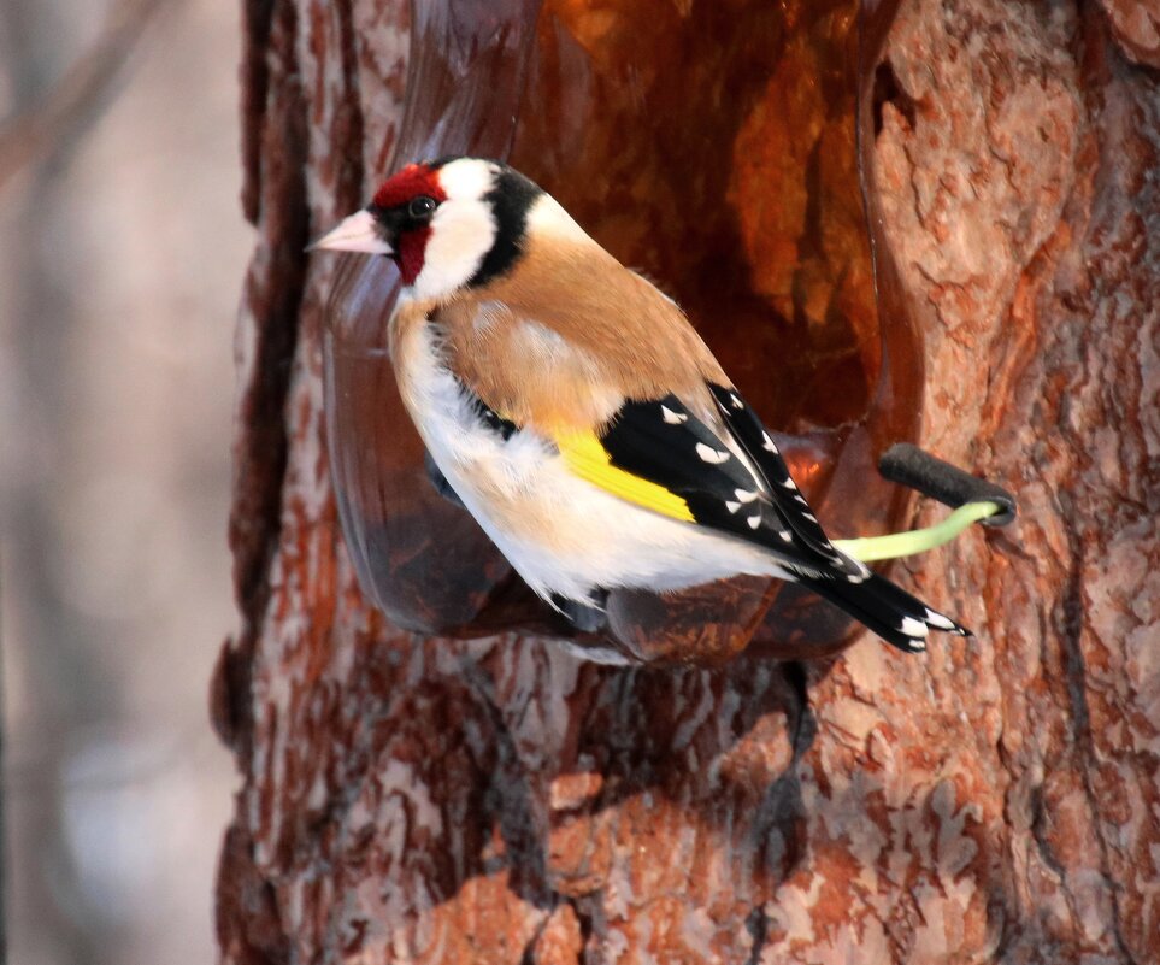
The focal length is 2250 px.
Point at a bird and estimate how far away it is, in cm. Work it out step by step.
Pixel: (589, 406)
Opposite edges: (372, 204), (912, 652)
Size in the image = sqrt((912 - 372)**2 + (652 - 204)**2) = 702 px
True size ~ 11.2 cm
Distance from the camera = focal length * true size / size in the image = 2250 * 11.2 / 702 = 35.9 cm
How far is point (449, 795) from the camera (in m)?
0.49
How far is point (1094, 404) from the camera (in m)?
0.46
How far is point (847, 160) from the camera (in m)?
0.39
